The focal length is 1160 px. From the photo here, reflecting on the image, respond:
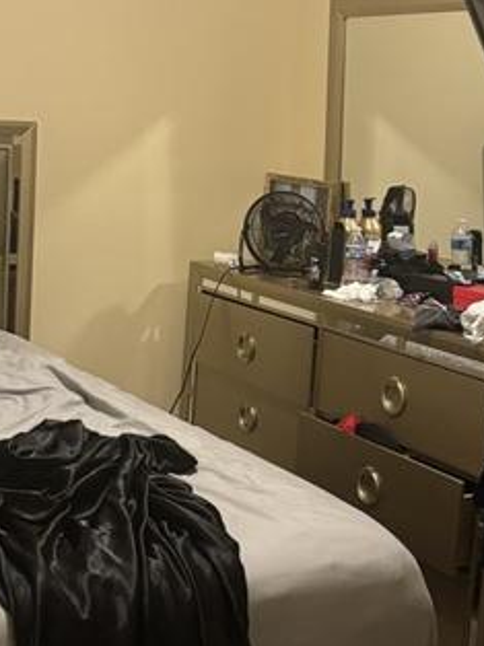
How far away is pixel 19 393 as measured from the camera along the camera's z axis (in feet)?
8.88

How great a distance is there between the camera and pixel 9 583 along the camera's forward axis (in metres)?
1.66

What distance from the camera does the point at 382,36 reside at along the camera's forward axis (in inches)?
147

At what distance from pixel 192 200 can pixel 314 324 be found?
39.9 inches

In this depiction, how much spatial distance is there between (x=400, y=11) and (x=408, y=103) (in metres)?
0.30

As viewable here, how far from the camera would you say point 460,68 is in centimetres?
341

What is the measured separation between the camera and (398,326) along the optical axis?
2.92 meters

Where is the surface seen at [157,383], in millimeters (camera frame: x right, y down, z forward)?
(-300, 212, 4106)

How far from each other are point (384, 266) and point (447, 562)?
102cm

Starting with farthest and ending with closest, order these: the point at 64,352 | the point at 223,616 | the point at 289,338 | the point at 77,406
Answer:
1. the point at 64,352
2. the point at 289,338
3. the point at 77,406
4. the point at 223,616

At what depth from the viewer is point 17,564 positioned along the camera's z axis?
172 centimetres

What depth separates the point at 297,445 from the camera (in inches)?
130

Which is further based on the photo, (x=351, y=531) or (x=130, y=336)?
(x=130, y=336)

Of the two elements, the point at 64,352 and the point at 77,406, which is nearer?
the point at 77,406

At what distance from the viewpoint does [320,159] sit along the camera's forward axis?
4.12 m

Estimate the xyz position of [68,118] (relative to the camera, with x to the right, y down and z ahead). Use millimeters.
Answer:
(-579, -686, 3806)

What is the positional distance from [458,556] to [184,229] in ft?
5.77

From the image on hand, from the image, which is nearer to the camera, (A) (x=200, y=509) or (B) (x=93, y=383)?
(A) (x=200, y=509)

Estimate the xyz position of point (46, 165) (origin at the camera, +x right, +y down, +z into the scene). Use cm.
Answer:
(-65, -52, 379)

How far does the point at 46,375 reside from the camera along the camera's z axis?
2.85 m

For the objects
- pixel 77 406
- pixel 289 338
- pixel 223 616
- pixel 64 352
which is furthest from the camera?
pixel 64 352

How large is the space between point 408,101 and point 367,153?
26 centimetres

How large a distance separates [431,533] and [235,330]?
1.10 meters
